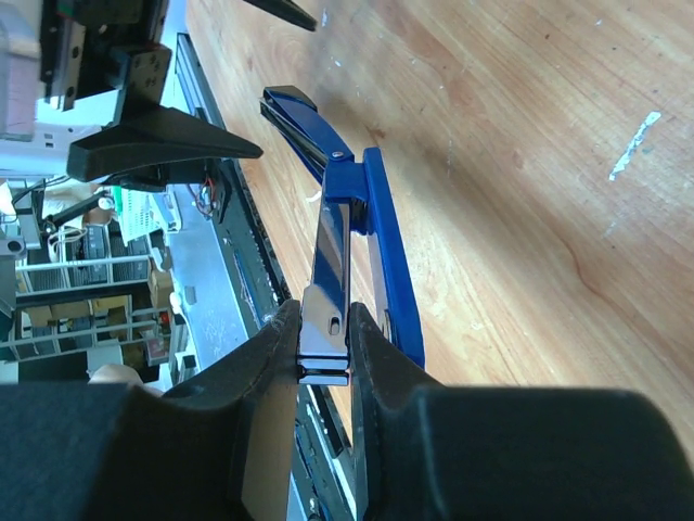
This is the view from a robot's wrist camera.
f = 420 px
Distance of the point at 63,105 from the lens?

Looks like 20.9 cm.

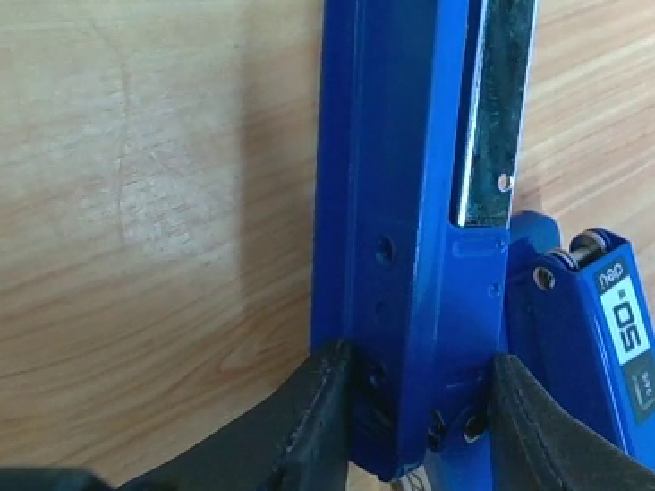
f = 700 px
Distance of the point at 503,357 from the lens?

Looks like 13.1 cm.

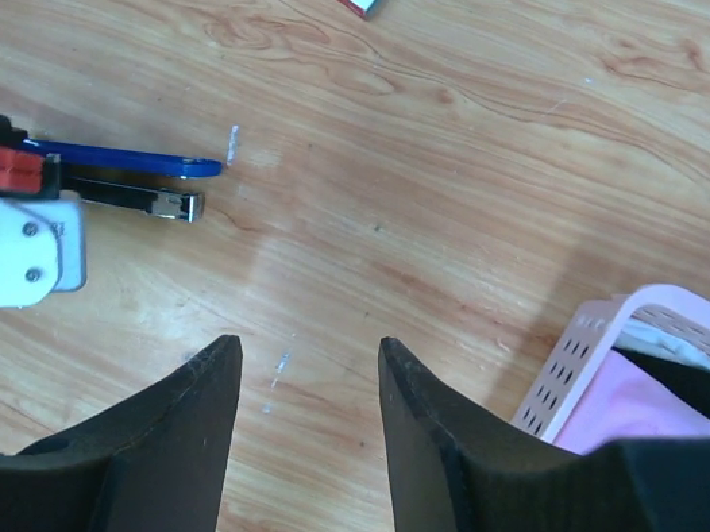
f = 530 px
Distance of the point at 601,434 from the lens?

Looks like 24.5 cm.

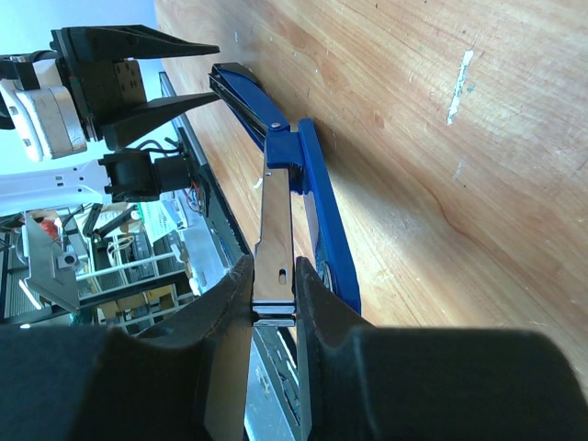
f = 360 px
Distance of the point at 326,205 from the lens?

Looks like 16.9 cm.

